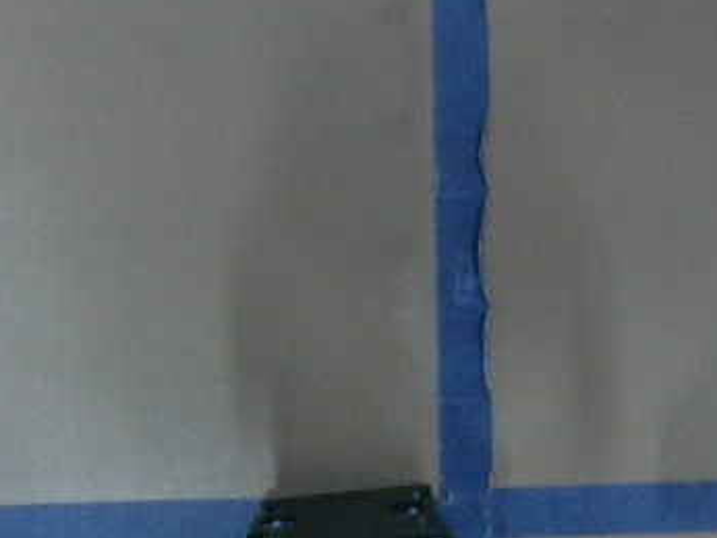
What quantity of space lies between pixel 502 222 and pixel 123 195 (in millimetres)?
67

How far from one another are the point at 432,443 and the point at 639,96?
0.07 metres

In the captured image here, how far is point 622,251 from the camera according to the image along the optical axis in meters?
0.17

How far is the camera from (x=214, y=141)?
0.17 m

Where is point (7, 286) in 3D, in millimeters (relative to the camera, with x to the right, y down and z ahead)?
(-63, 3, 172)

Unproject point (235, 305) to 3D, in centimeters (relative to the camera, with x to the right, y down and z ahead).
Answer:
(-2.2, 0.7, 17.2)

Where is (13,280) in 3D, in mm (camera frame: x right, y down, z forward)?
(-62, 2, 171)

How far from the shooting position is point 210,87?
16.8 centimetres

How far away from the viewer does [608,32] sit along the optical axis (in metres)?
0.17

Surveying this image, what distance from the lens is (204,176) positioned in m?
0.17

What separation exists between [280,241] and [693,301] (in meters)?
0.07

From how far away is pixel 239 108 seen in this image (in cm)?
16.9

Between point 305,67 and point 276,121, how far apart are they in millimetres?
10

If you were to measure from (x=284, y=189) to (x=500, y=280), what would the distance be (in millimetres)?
41

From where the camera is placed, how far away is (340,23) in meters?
0.17

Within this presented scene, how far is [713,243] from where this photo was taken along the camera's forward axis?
17.1cm

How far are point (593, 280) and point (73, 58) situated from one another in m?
0.10

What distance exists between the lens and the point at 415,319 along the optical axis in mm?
172
